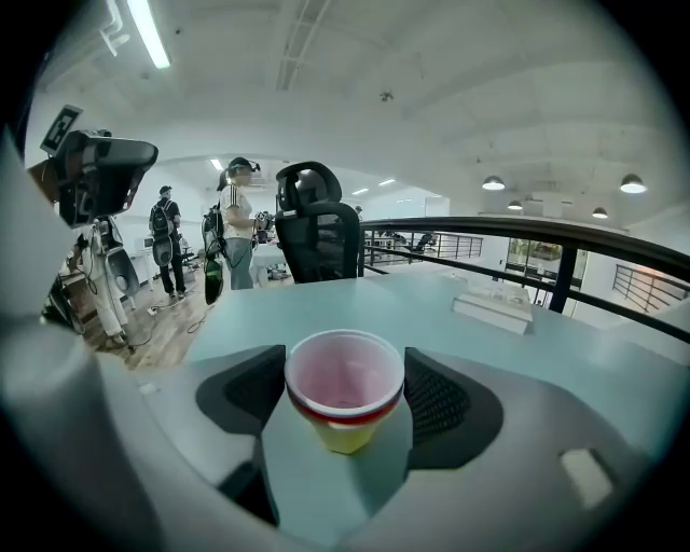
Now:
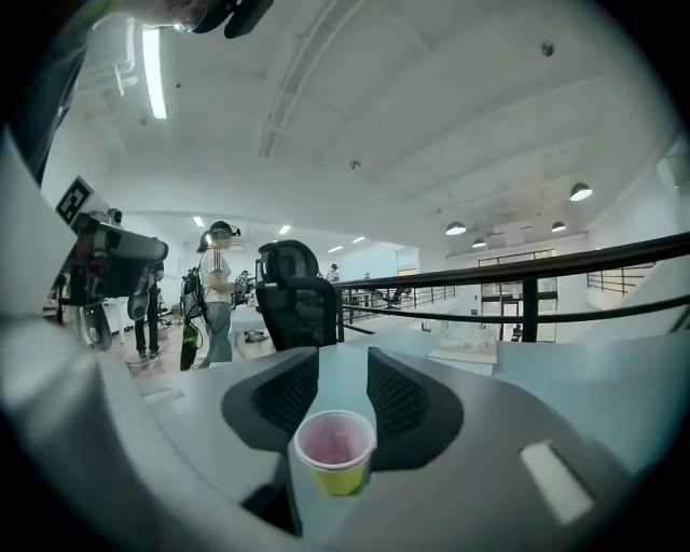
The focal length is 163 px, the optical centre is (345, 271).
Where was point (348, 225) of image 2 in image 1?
[376, 165]
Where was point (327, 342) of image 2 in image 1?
[346, 275]
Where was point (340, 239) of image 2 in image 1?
[366, 180]
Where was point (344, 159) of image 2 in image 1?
[374, 90]
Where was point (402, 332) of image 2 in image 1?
[428, 276]
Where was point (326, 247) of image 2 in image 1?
[350, 188]
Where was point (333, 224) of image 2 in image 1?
[359, 163]
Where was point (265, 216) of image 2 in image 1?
[286, 153]
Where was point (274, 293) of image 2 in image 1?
[293, 225]
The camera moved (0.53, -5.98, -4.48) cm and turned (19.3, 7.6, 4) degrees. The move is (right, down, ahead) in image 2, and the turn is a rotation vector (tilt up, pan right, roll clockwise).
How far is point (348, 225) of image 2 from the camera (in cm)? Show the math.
Match in image 1: (376, 165)
Lens distortion: too large to triangulate
Estimated depth ≈ 389.5 cm
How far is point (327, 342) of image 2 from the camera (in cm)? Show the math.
Match in image 1: (346, 275)
Lens distortion: small
Without the rotation = (346, 275) rotated by (-19.3, -7.6, -4) degrees = (326, 334)
Disparity in y = 334 − 342 = -8 px, too small to triangulate
Estimated depth ≈ 59.5 cm
